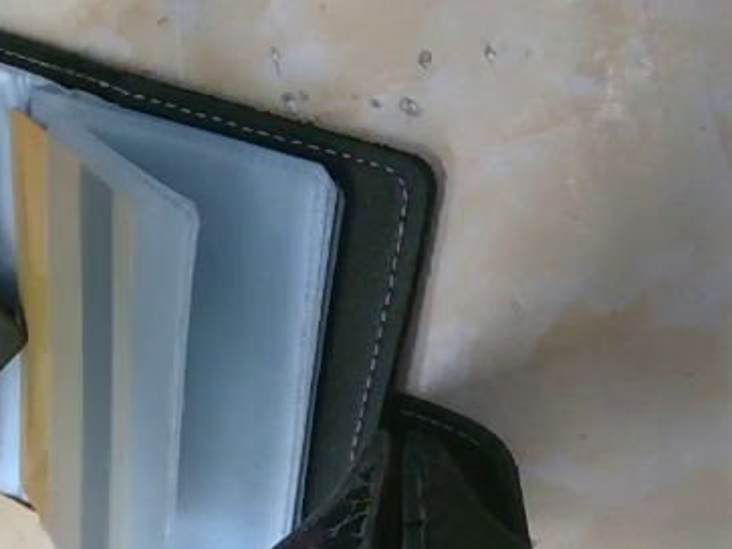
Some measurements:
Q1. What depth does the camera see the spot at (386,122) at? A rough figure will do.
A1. 14 centimetres

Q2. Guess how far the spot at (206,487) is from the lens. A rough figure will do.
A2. 17 centimetres

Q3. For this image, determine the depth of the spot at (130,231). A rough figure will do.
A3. 14 centimetres

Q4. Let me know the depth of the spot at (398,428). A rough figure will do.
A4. 15 centimetres

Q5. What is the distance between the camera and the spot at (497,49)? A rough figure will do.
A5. 13 centimetres

